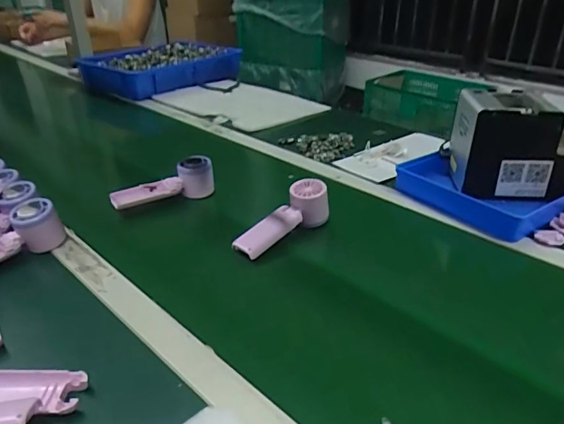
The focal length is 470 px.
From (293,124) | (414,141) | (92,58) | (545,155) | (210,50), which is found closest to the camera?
(545,155)

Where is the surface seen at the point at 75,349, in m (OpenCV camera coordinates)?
(-0.227, 0.151, 0.513)

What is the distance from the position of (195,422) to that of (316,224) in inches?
14.46

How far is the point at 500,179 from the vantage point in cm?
72.7

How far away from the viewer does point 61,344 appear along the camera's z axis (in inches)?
20.50

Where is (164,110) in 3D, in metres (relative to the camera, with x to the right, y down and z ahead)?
(-0.309, -0.267, 1.240)

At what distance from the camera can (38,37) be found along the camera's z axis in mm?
2350

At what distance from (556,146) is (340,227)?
0.34m

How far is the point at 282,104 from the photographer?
3.975 ft

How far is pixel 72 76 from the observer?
5.501 ft

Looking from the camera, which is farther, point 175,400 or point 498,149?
point 498,149

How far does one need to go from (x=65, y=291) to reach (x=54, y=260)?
6.9cm

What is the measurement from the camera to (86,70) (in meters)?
1.55

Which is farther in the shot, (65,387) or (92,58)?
(92,58)

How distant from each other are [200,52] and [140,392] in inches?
52.94

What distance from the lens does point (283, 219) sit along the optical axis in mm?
666

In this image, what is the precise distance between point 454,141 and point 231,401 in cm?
59.6

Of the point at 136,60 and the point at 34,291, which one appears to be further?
the point at 136,60

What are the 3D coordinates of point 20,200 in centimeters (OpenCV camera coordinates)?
(-37.7, -1.6, 67.7)

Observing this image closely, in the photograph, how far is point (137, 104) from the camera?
1357mm

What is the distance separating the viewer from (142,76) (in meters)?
1.31

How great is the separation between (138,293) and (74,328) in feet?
0.26

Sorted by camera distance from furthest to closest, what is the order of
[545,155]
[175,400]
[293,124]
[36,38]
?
[36,38] → [293,124] → [545,155] → [175,400]
